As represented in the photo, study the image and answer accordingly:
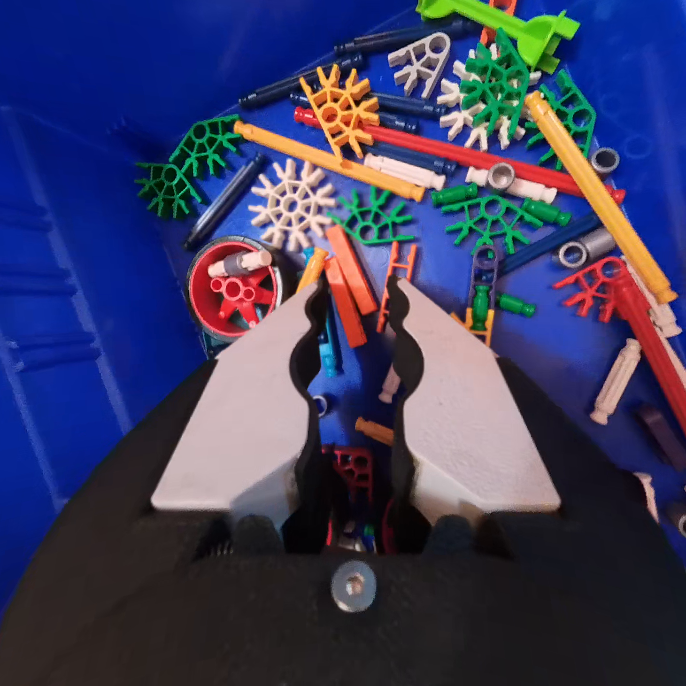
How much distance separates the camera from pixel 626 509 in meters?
0.061

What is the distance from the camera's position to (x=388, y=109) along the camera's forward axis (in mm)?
148

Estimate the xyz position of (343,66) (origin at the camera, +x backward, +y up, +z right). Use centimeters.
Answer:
(-14.6, 11.2, 0.1)

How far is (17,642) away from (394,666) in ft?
0.155

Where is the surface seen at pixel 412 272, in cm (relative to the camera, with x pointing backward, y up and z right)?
(-15.4, 3.0, 2.9)

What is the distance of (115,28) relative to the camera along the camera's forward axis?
0.117 metres

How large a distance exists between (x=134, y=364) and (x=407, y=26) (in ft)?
0.544

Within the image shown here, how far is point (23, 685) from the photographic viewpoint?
1.90 inches

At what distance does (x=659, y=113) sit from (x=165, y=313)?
18.8 centimetres

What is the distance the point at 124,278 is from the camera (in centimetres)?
15.2

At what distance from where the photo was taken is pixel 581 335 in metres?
0.142

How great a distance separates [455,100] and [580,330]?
10.0cm

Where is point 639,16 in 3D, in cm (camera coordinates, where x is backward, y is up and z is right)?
(-9.7, 9.2, 8.3)

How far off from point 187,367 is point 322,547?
0.092 metres

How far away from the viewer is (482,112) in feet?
0.424

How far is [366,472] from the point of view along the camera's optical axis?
0.162m

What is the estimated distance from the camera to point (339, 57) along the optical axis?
14.8 cm
